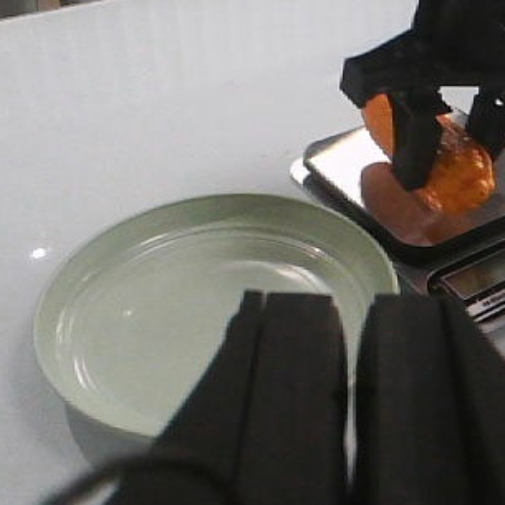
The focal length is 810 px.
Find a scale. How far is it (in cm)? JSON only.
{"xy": [497, 255], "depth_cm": 48.7}
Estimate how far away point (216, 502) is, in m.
0.069
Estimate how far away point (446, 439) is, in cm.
8.4
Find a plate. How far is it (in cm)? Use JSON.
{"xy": [133, 313], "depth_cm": 46.3}
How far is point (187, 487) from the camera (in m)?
0.071
